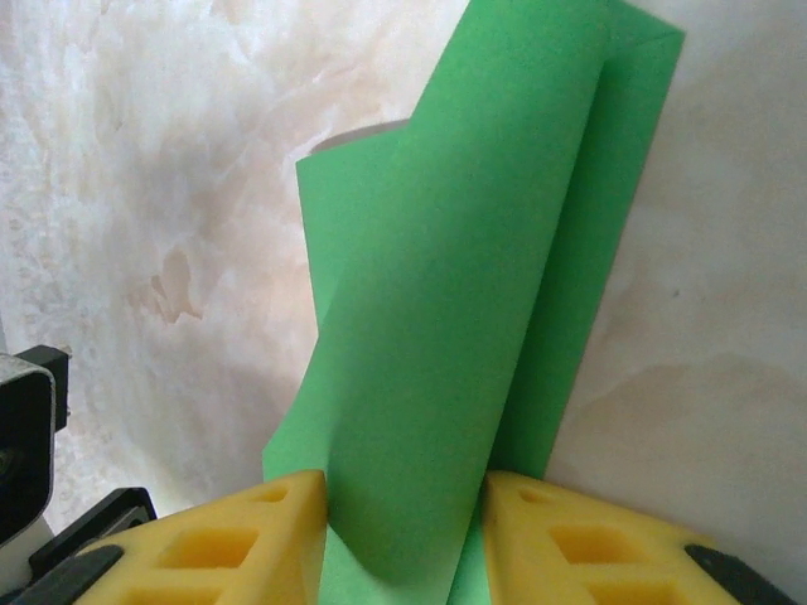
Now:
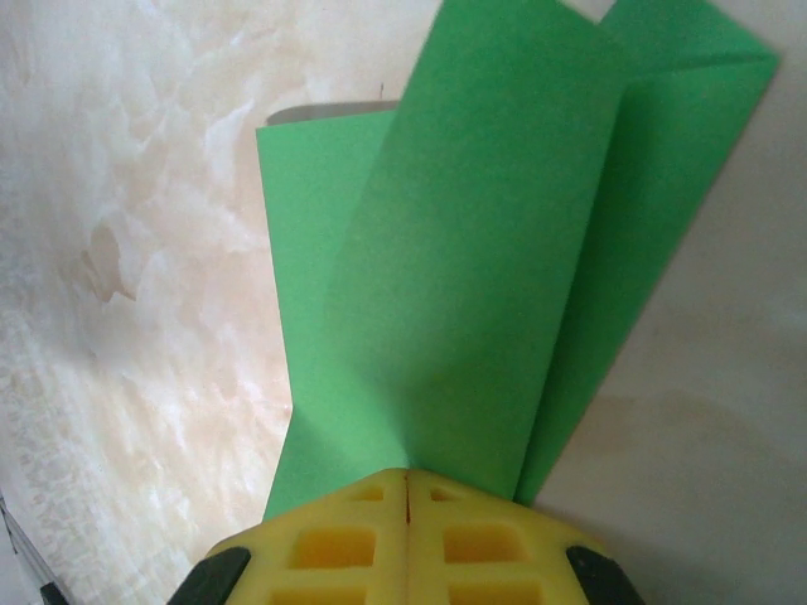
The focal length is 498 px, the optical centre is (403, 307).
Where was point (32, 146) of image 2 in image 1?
[115, 186]
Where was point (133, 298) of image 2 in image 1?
[199, 316]
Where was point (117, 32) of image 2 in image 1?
[208, 80]
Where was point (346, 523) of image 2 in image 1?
moved
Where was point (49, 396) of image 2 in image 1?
[104, 422]
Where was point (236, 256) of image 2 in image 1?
[305, 267]
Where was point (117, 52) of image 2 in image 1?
[206, 97]
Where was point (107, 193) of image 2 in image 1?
[184, 221]
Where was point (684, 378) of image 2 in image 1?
[729, 339]
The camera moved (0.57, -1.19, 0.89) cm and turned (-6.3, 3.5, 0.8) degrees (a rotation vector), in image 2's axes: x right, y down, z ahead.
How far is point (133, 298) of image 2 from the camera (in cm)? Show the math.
In image 1: (199, 316)
Lens distortion: small
With the camera's turn undone = (199, 316) rotated by (6.3, -3.5, -0.8) degrees = (161, 264)
Parallax in y = 264 - 298 = -34 px
Pixels from centre = 264 - 307 = -43 px
Depth = (focal length * move down - pixels from centre * move ahead) / parallax = (498 * (-1.19) - (-43) * 0.89) / (-34) = (-592.62 - (-38.27)) / (-34) = -554.35 / (-34) = 16.3 cm
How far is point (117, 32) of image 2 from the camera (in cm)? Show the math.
In image 1: (208, 80)
Lens distortion: small
With the camera's turn undone = (208, 80) rotated by (6.3, -3.5, -0.8) degrees = (155, 6)
Parallax in x = 155 - 117 = 38 px
Pixels from centre = 155 - 403 = -248 px
Depth = (focal length * move right - pixels from centre * move ahead) / parallax = (498 * 0.57 - (-248) * 0.89) / 38 = (283.86 - (-220.72)) / 38 = 504.58 / 38 = 13.3 cm
